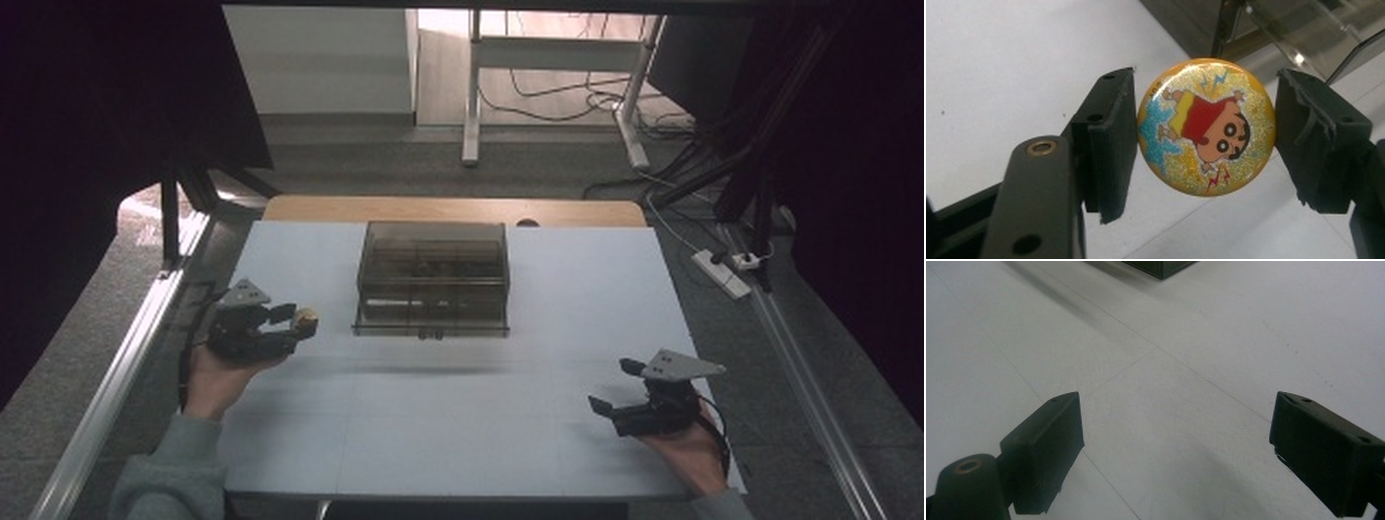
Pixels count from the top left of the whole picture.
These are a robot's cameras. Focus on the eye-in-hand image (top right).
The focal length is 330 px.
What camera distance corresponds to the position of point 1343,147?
0.245 feet

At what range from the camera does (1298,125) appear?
0.294ft

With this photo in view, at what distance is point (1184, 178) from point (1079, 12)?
0.692 feet

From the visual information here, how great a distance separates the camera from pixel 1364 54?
134 millimetres

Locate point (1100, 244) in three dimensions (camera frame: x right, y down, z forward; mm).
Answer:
(-29, 61, 176)

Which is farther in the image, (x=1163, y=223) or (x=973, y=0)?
(x=973, y=0)

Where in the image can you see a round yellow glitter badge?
[1205,126]

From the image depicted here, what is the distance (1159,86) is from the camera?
0.324 feet

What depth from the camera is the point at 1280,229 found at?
0.586 feet

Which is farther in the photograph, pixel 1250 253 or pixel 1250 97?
pixel 1250 253

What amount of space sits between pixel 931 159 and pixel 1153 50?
0.512 ft

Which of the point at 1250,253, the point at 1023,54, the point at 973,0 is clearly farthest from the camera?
the point at 973,0

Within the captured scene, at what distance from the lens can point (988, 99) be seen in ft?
0.728

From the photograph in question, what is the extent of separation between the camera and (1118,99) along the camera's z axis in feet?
0.301

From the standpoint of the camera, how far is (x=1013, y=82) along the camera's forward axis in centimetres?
22.8

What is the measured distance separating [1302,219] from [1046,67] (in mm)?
194

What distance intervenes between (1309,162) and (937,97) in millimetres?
229

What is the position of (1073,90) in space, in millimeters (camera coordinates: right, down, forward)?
(-55, -27, 226)
